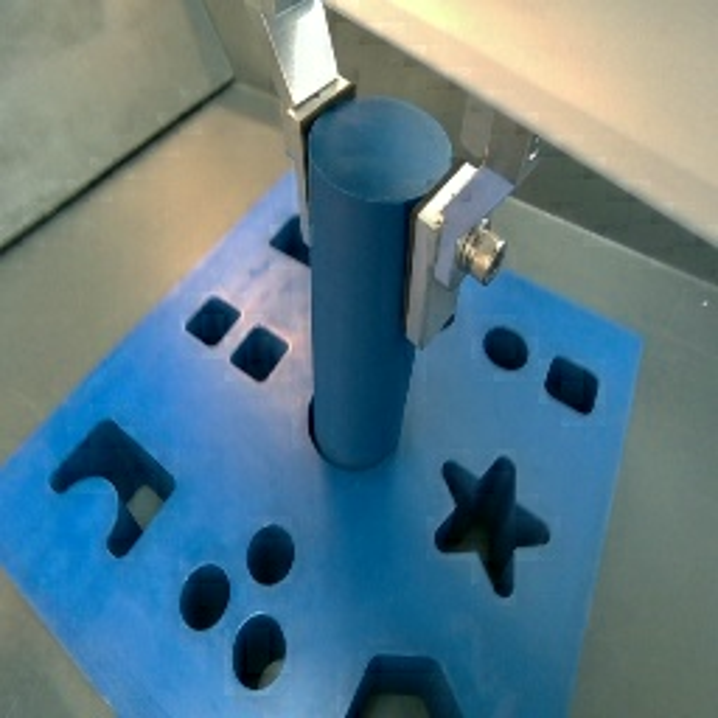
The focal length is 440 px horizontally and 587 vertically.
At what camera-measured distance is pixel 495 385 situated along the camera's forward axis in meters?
0.21

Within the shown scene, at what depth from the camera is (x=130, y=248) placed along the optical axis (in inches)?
13.74

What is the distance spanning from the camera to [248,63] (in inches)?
17.87

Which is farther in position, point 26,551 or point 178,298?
point 178,298

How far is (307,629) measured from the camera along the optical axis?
0.509 feet

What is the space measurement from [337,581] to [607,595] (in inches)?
5.36

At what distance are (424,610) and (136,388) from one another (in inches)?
5.95

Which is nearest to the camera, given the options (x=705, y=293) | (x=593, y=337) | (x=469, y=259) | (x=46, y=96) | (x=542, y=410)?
(x=469, y=259)

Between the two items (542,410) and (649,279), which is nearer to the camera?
(542,410)

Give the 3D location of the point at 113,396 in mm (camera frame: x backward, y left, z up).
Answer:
(-207, 113, -14)

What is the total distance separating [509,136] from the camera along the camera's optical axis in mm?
99

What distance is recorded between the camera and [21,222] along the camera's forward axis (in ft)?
1.16

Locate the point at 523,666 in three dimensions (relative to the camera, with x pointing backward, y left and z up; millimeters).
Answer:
(-148, -59, -79)

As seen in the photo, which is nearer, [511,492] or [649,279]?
[511,492]

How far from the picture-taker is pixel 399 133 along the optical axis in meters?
0.12

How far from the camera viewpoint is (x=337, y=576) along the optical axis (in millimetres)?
164

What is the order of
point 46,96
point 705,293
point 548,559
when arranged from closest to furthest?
point 548,559, point 705,293, point 46,96

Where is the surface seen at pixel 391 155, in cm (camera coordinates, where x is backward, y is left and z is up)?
(-11.3, -1.0, 4.0)

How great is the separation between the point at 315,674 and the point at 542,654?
0.08 m

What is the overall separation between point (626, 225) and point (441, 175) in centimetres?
28.8

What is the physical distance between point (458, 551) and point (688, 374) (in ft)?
0.59

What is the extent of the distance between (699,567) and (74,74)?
1.749 feet

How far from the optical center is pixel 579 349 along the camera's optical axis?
0.22 meters
